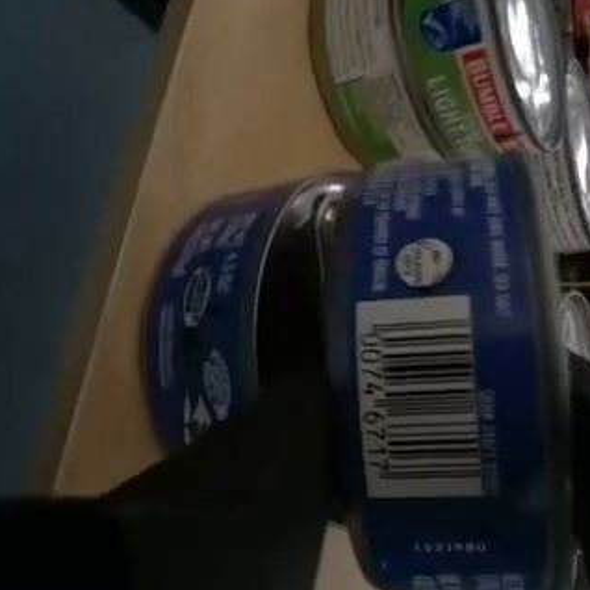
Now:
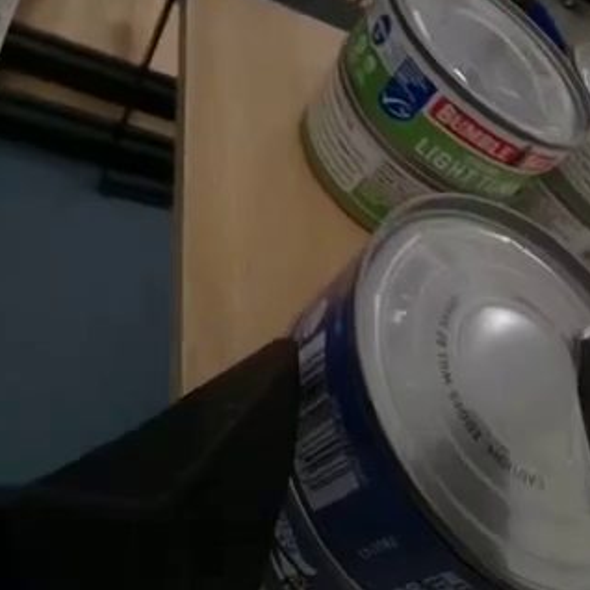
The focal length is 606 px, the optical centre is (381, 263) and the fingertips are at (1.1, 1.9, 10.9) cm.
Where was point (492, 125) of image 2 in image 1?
[507, 98]
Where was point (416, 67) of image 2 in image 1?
[474, 8]
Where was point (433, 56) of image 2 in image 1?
[495, 7]
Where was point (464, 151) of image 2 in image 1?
[469, 106]
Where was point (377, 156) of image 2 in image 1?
[388, 66]
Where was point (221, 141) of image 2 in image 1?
out of view
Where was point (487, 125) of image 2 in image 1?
[502, 95]
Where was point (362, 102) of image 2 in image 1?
[402, 8]
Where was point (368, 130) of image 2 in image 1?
[393, 37]
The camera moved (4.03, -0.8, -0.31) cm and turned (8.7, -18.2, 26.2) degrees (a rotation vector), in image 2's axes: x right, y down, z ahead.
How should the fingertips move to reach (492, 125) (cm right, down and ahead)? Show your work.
Match in image 1: (507, 98)
Lens distortion: small
With the camera's turn undone = (507, 98) rotated by (-8.7, 18.2, -26.2) degrees = (638, 94)
Parallax in x = 638 - 492 = 146 px
Pixels from centre = 638 - 381 = 257 px
Depth = (focal length * move right - pixels from centre * move ahead) / parallax = (606 * 4.03 - 257 * (-0.31)) / 146 = (2442.18 - (-79.67)) / 146 = 2521.85 / 146 = 17.3 cm
Right of the camera = (x - centre x) * depth / focal length = (492 - 381) * 17.3 / 606 = 3.2 cm
Down from the camera = (y - centre y) * depth / focal length = (125 - 263) * 17.3 / 606 = -3.9 cm
Offset = (right, down, depth) - fingertips = (3.2, -3.9, 17.3) - (1.1, 1.9, 10.9) = (2.1, -5.8, 6.4) cm
Between the fingers? no
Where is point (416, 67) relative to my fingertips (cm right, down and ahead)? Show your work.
Match in image 1: (474, 8)
Lens distortion: small
With the camera's turn undone = (474, 8) rotated by (-8.7, 18.2, -26.2) degrees = (560, 36)
Parallax in x = 560 - 416 = 144 px
Pixels from centre = 560 - 381 = 179 px
Depth = (focal length * move right - pixels from centre * move ahead) / parallax = (606 * 4.03 - 179 * (-0.31)) / 144 = (2442.18 - (-55.49)) / 144 = 2497.67 / 144 = 17.3 cm
Right of the camera = (x - centre x) * depth / focal length = (416 - 381) * 17.3 / 606 = 1.0 cm
Down from the camera = (y - centre y) * depth / focal length = (67 - 263) * 17.3 / 606 = -5.6 cm
Offset = (right, down, depth) - fingertips = (1.0, -5.6, 17.3) - (1.1, 1.9, 10.9) = (-0.1, -7.5, 6.4) cm
Between the fingers? no
